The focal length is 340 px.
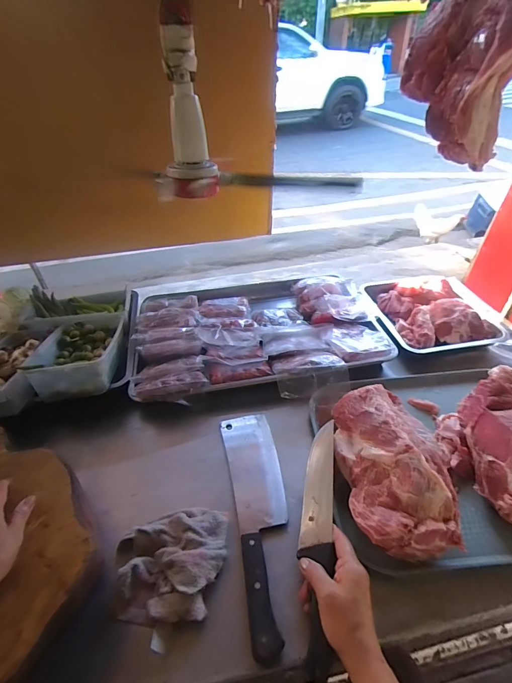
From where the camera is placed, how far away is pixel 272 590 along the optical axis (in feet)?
1.50

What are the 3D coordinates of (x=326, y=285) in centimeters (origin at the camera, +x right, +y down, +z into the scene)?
(18.0, -14.3, 86.2)

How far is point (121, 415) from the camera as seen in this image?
71.7cm

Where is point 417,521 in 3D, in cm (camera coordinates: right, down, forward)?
(21.7, 24.2, 45.4)

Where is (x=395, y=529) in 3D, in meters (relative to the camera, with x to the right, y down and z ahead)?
(0.179, 0.242, 0.436)

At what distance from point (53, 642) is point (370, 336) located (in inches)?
28.93

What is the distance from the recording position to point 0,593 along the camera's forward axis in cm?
38.1

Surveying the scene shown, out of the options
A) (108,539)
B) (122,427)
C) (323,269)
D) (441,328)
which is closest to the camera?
(108,539)

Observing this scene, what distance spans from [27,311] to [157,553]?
2.277 feet

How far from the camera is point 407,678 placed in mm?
536

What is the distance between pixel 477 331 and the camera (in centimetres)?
79.9

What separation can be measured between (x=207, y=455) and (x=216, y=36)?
0.99 metres

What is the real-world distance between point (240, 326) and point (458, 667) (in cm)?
103.8

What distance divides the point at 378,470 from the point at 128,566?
37.6cm

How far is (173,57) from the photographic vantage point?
460 millimetres

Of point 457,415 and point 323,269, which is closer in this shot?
point 457,415

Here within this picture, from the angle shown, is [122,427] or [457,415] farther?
[122,427]

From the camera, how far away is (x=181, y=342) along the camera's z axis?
2.423ft

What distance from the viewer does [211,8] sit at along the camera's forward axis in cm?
81.6

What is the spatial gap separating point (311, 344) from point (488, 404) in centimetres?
33.3

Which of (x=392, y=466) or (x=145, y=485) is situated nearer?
(x=392, y=466)

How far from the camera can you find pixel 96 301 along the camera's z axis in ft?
3.28

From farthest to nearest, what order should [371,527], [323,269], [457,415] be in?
1. [323,269]
2. [457,415]
3. [371,527]
